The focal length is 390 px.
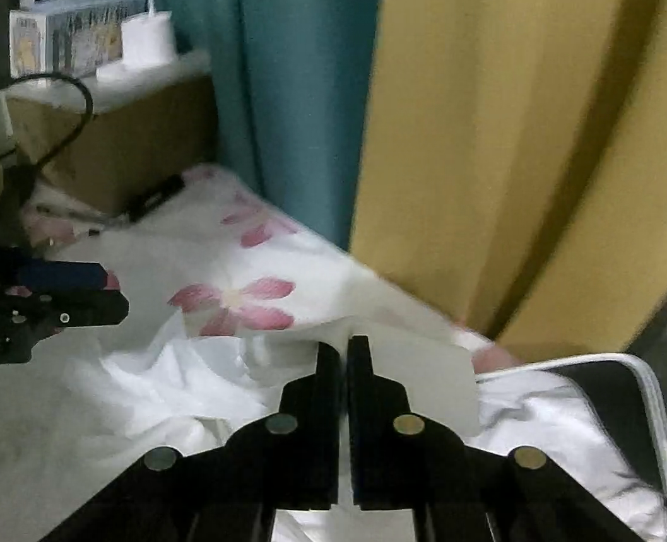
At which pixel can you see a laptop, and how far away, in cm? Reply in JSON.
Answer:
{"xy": [622, 412], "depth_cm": 19.9}

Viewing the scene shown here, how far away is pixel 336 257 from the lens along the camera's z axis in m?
0.380

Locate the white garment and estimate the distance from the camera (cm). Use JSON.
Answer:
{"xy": [123, 400], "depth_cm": 22.9}

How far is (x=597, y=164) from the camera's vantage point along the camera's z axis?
18.0 centimetres

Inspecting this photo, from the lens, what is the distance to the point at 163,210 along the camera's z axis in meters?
0.404

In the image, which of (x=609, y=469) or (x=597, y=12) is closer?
(x=597, y=12)

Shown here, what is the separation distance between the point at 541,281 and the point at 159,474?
255 mm

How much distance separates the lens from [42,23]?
11.34 inches

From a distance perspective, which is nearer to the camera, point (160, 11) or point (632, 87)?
point (632, 87)

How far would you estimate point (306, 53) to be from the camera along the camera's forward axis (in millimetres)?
273

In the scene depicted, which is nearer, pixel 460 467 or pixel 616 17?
pixel 460 467

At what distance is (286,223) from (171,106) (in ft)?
0.610

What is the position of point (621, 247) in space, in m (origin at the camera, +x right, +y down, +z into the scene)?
(0.174, -0.012, 0.187)

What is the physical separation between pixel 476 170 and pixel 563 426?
0.217 m

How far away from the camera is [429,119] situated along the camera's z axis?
23.1cm

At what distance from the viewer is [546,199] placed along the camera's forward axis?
8.57 inches

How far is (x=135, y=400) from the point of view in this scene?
0.228 metres

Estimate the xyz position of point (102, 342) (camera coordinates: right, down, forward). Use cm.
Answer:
(-18.1, 5.8, 26.4)

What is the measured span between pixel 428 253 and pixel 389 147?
9.0 cm
